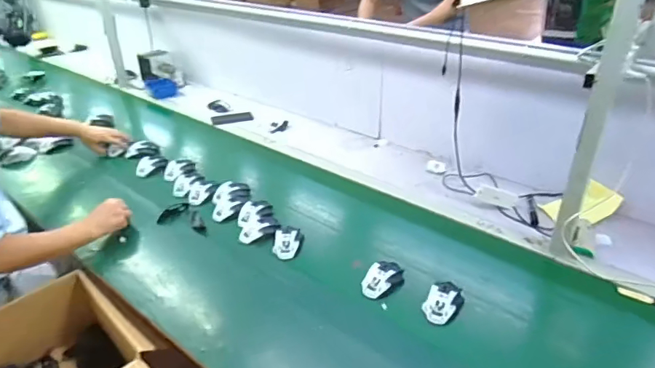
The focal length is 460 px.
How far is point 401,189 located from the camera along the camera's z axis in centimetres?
145.2

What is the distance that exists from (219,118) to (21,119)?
0.699 meters

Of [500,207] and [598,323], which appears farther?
[500,207]

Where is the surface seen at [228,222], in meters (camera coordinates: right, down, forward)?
(-0.270, 0.107, 1.270)

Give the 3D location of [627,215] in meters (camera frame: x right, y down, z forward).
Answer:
(0.841, 0.089, 1.298)

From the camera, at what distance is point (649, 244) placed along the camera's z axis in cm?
127.9

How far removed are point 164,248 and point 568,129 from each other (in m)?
1.219

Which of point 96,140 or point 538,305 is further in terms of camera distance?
point 96,140

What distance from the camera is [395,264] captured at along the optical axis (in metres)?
1.089

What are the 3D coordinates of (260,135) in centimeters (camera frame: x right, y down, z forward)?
(-25.0, -18.0, 172.1)

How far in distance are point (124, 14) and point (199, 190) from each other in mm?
1308

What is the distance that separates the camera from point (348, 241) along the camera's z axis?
120.9 cm

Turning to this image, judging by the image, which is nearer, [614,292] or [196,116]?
[614,292]

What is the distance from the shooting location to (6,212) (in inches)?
50.68

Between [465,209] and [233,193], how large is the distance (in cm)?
66.7

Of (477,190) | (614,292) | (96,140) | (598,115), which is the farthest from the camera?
(96,140)

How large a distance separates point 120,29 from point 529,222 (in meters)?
2.027

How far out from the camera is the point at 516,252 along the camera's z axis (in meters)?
1.129

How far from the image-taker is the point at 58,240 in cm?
114.4

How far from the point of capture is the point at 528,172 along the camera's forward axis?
5.276 feet

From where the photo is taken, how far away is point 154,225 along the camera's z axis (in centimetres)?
129.7

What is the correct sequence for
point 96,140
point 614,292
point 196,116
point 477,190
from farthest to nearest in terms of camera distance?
point 196,116, point 96,140, point 477,190, point 614,292

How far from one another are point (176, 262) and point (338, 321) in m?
0.457
